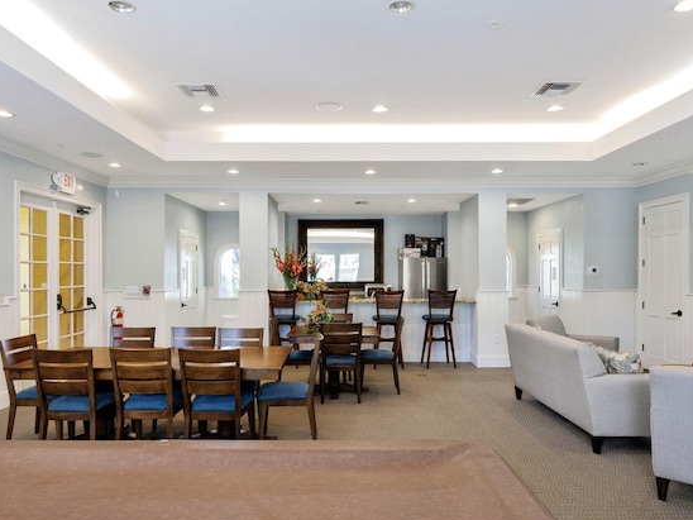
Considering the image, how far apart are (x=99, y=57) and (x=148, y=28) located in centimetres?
69

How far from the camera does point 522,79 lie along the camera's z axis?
158 inches

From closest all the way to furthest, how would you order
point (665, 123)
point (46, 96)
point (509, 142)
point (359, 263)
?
point (46, 96)
point (665, 123)
point (509, 142)
point (359, 263)

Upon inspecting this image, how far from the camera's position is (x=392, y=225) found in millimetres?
9520

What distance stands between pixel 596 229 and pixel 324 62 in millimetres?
4821

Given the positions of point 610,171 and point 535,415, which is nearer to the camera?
point 535,415

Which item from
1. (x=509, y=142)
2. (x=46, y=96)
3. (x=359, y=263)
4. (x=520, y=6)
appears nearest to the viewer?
(x=520, y=6)

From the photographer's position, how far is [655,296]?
625 cm

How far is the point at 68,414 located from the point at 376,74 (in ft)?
11.0

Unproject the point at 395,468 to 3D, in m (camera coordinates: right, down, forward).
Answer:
(0.13, 0.55, 1.28)

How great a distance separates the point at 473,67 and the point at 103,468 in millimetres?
3625

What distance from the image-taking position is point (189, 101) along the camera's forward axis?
445 cm

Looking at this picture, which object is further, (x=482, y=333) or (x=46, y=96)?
(x=482, y=333)

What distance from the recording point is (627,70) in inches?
153

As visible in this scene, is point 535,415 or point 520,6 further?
point 535,415

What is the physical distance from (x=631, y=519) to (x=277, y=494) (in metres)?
2.45

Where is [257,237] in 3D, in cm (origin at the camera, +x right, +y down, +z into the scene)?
(-124, -32, 667)

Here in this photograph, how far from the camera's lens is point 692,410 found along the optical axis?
8.91 feet

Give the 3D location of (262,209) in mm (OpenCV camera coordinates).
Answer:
(-1174, -705, 6679)

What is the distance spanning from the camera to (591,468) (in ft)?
10.8

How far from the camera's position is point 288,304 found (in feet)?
20.4

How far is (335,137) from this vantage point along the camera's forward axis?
17.9 ft

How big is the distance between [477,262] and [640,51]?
3637 millimetres
